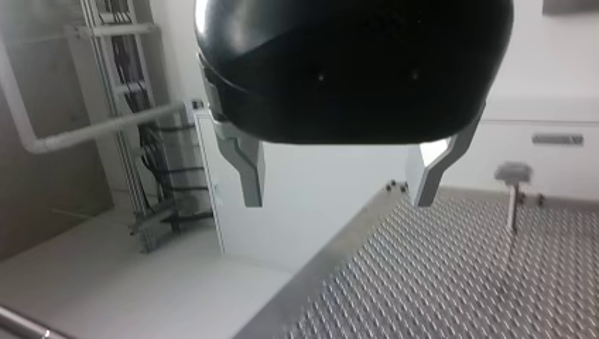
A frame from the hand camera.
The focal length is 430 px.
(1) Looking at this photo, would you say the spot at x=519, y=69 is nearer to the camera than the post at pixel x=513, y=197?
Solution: no
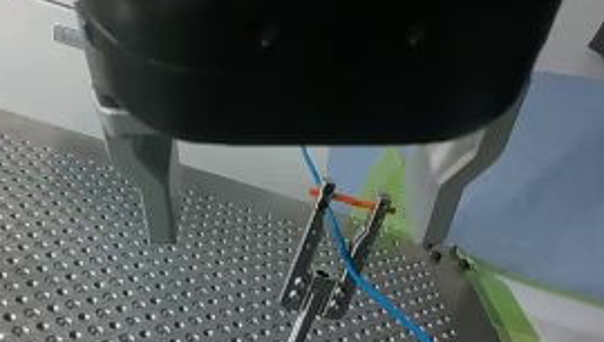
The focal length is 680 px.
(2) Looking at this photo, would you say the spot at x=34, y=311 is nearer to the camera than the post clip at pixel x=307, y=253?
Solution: no
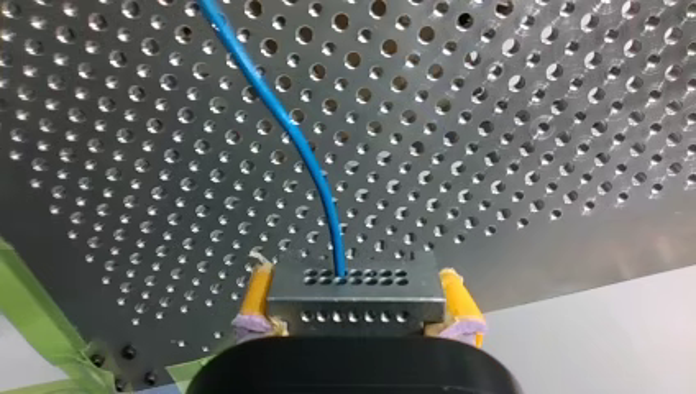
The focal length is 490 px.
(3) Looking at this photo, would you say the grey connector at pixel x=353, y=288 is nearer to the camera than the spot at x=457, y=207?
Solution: yes
